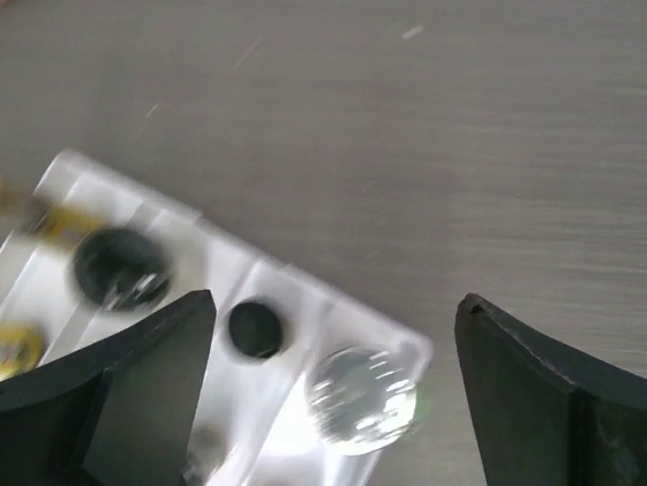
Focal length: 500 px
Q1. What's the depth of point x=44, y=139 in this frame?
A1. 0.471 m

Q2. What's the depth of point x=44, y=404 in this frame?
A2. 0.068 m

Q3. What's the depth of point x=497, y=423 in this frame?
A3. 0.108 m

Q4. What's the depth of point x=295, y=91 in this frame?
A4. 0.476 m

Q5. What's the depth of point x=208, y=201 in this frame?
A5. 0.456 m

